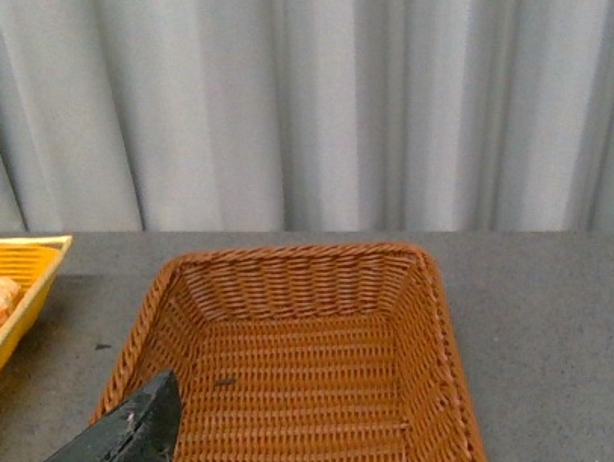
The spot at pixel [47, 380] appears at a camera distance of 20.8 inches.
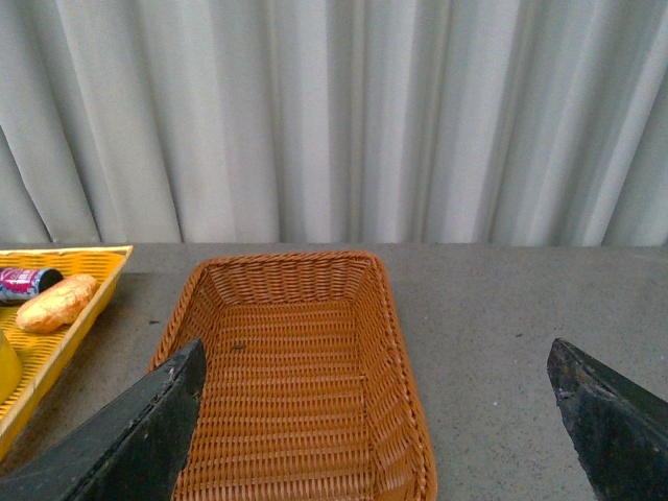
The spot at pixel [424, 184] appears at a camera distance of 27.9 inches.
